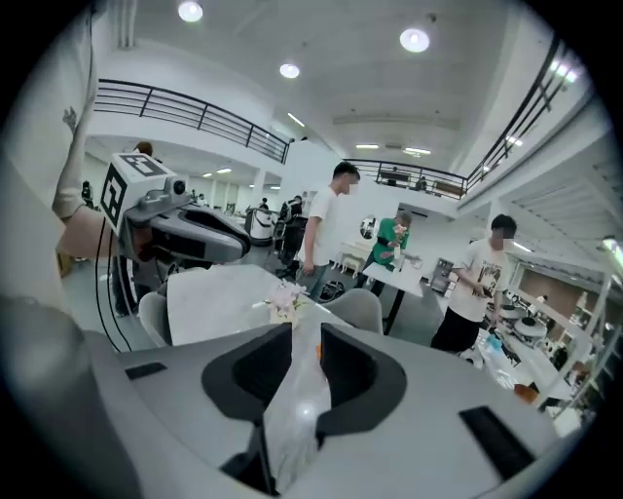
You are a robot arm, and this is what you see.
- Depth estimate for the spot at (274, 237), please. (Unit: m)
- 4.102m
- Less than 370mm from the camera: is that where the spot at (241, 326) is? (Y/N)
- N
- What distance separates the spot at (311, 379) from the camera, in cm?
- 38.7cm
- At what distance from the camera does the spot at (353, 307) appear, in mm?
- 975mm
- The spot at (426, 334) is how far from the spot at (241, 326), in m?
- 2.796m
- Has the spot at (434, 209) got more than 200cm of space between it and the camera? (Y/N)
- Y
